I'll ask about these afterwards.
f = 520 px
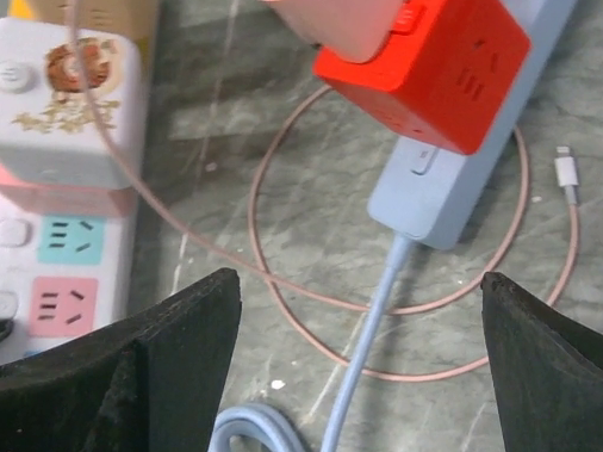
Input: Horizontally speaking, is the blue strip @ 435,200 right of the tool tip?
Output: yes
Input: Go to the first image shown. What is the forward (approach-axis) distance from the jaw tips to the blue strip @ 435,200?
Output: about 7.7 cm
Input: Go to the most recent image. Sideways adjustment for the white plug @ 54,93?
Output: 12.6 cm to the left
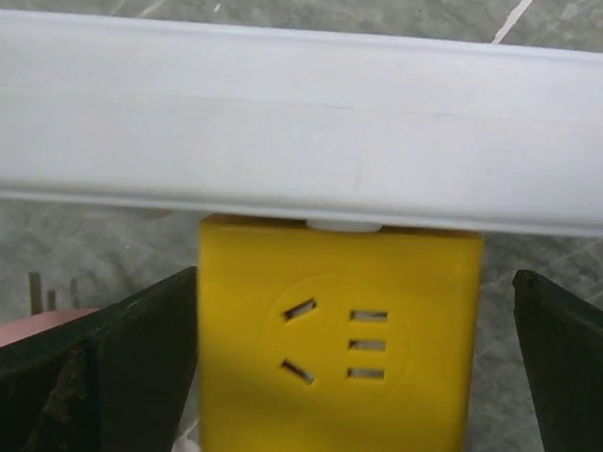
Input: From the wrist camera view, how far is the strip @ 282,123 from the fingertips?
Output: about 8.3 cm
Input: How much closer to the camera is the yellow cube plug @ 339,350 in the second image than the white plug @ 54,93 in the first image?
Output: 10.9 cm
